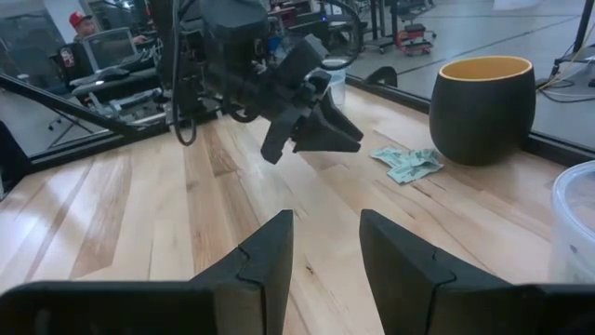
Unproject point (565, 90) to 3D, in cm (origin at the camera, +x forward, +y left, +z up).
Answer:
(224.6, -201.1, 59.0)

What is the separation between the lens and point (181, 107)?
66.9cm

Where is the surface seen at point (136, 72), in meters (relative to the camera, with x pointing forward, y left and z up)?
(1.115, 0.605, 0.361)

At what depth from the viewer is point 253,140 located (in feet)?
1.810

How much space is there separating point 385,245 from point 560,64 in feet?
10.993

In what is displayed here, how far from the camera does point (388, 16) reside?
3744mm

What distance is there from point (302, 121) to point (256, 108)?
0.221 ft

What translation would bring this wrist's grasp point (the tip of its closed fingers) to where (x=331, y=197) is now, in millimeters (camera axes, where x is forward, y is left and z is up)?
(250, -29, -15)

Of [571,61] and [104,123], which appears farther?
[571,61]

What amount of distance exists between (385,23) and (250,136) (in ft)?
12.660

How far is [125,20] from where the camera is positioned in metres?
3.247

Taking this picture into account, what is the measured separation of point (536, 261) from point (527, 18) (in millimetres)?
5074

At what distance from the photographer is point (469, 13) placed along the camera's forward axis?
4809mm

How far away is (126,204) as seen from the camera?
0.444m

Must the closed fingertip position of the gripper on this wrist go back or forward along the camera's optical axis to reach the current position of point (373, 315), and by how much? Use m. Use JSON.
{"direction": "forward", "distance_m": 0.116}

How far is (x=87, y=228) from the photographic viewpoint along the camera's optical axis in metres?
0.407

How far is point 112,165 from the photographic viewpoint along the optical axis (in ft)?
1.912

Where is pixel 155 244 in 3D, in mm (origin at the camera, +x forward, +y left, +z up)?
(349, 166, -87)

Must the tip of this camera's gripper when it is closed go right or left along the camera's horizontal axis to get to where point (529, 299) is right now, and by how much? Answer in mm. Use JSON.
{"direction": "right", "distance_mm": 19}

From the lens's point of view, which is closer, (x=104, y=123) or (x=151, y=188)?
(x=151, y=188)

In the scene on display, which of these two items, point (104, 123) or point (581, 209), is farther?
point (104, 123)

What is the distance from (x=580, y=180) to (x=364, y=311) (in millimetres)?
167

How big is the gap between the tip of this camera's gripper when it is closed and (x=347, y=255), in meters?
0.184

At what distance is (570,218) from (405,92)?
1.492 ft

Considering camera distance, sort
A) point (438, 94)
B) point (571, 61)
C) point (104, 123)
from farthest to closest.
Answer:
point (571, 61) > point (104, 123) > point (438, 94)

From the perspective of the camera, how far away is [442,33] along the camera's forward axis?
417.1 cm

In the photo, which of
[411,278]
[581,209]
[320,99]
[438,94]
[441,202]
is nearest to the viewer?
[411,278]
